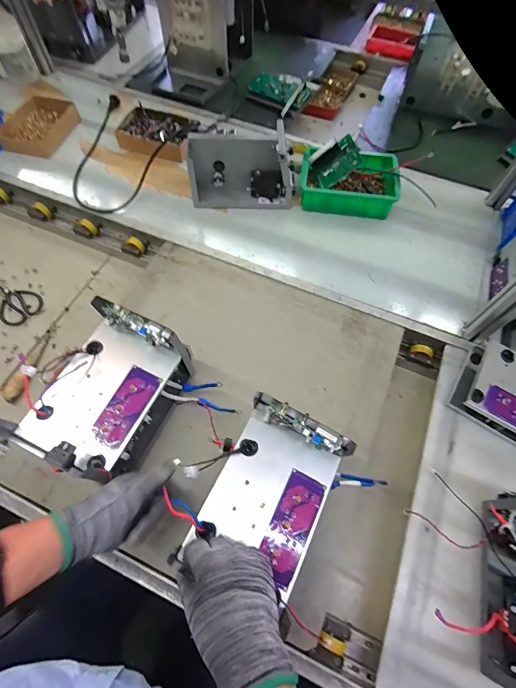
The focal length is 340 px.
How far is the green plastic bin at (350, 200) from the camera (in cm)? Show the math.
Edge pixels: (299, 178), (400, 188)
Real size ≈ 27.0 cm
Size in the image = √((400 - 299)² + (188 - 178)²) = 101 px
Distance from the camera = focal length × real size / size in the image = 340 × 27.0 / 101 = 90.9 cm
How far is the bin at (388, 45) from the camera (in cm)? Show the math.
Edge pixels: (369, 35), (416, 47)
Real size ≈ 18.1 cm
Size in the image = √((416 - 369)² + (47 - 35)²) = 49 px
Distance from the camera = focal length × real size / size in the image = 340 × 18.1 / 49 = 125.6 cm
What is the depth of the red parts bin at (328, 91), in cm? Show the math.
Edge pixels: (346, 69), (316, 117)
Real size ≈ 20.6 cm
Size in the image = √((346 - 316)² + (117 - 69)²) = 57 px
Distance from the camera = focal length × real size / size in the image = 340 × 20.6 / 57 = 122.9 cm
